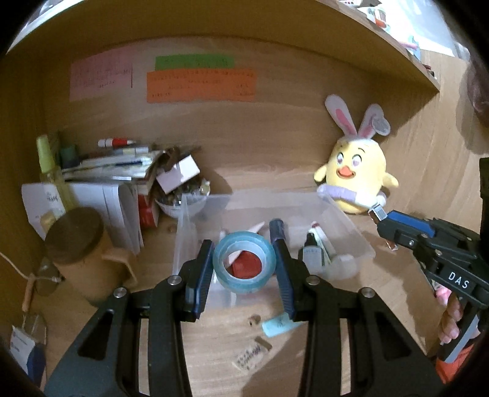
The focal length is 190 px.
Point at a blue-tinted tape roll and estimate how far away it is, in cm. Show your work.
Position in the image: (250, 242)
Opposite edges: (218, 243), (267, 280)
Span in pixels = sqrt((267 - 218)^2 + (280 - 243)^2) = 61 px
Actual span: about 3.8 cm
Depth = focal length * actual span / span in pixels = 190 * 3.8 / 61 = 11.8 cm
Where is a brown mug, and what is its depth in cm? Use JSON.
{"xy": [94, 259], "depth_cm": 14.3}
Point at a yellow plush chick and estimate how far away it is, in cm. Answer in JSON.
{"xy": [354, 175], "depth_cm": 34.8}
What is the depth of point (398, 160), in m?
0.328
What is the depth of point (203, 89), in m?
0.303
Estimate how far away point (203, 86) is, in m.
0.300
